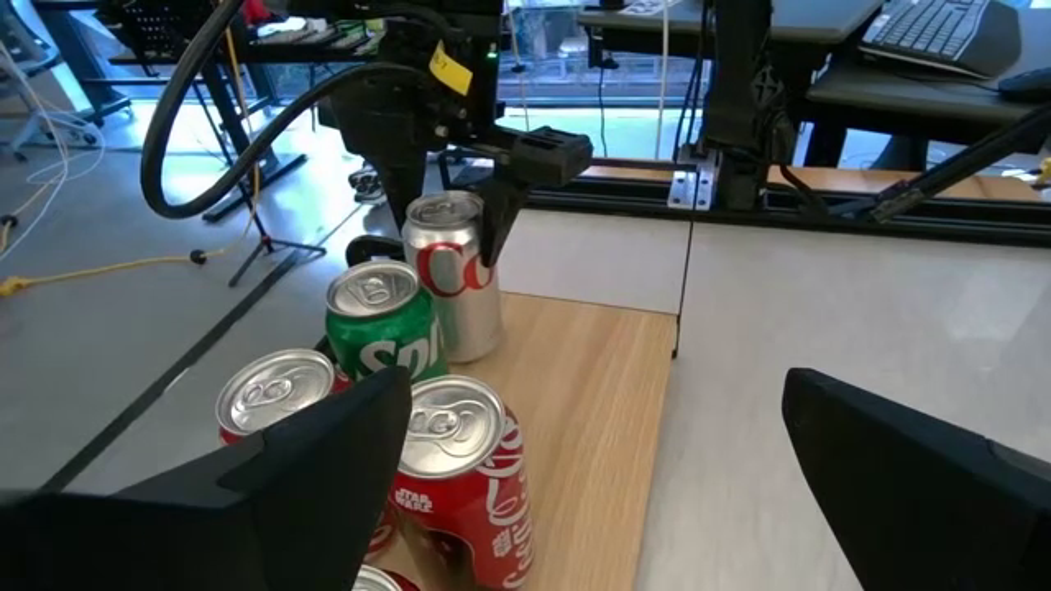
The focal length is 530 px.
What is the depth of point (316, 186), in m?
2.727
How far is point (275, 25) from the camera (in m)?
2.150
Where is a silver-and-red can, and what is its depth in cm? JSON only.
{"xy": [283, 383], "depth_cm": 24.7}
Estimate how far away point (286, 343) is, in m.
1.789
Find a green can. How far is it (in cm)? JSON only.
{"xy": [381, 320], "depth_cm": 28.6}
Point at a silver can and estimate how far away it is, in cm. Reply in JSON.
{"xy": [444, 220], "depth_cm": 35.7}
